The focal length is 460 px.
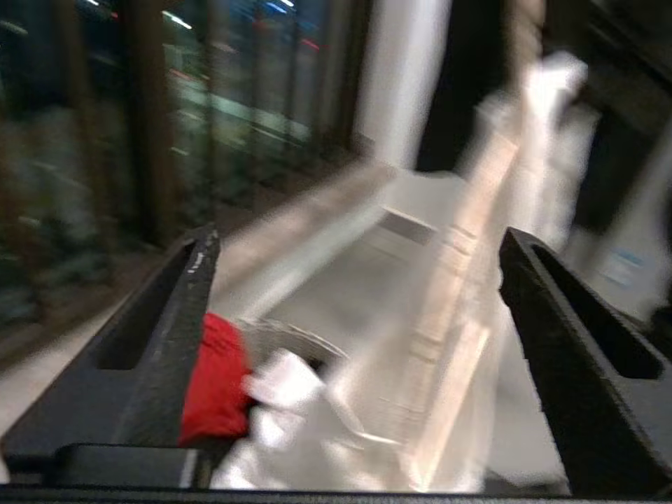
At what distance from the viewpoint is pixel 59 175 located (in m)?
0.69

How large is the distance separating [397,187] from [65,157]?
1.16m

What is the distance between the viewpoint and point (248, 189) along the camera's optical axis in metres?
1.08

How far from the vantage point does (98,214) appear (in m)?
0.76

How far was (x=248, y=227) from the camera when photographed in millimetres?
1080

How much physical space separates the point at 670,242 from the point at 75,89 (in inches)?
58.31

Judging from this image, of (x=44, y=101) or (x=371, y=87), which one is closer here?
(x=44, y=101)

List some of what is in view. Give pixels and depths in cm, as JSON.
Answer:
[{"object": "red cloth", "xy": [214, 379], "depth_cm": 60.6}]

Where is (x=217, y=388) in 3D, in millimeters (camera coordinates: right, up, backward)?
(-159, -183, -599)

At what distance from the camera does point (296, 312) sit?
50.75 inches

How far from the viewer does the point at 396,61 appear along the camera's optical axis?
4.628 ft

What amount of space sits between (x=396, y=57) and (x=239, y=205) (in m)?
0.72

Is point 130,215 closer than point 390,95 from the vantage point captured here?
Yes

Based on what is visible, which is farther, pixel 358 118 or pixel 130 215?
pixel 358 118

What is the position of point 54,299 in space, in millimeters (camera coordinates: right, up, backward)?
(-461, -79, -723)

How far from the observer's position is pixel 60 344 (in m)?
0.72

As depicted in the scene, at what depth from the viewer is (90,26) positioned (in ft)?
2.10

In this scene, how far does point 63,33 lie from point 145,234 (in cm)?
38.6
